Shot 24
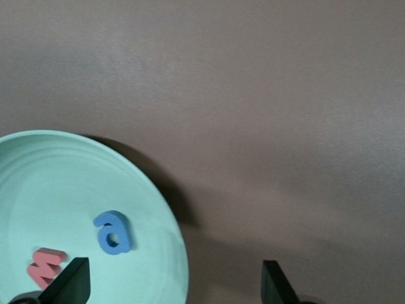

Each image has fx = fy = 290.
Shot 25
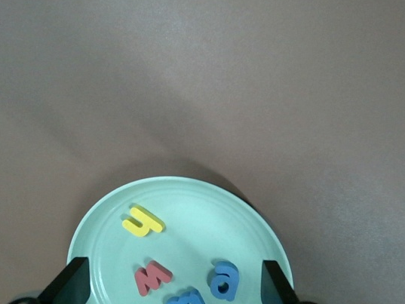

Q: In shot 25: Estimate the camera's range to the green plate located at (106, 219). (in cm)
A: 26.6
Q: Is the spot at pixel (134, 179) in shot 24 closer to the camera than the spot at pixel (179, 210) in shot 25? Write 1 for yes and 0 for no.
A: 1
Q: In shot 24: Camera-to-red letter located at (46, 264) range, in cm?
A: 22.7
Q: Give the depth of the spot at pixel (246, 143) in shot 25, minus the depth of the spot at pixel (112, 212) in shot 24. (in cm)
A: 3.5
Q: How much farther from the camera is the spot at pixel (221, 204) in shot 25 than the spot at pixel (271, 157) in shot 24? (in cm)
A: 4.3
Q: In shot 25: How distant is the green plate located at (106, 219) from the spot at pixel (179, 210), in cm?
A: 7.0
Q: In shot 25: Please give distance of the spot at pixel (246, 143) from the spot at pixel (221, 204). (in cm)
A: 5.7
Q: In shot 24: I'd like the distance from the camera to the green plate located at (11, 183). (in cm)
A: 22.9
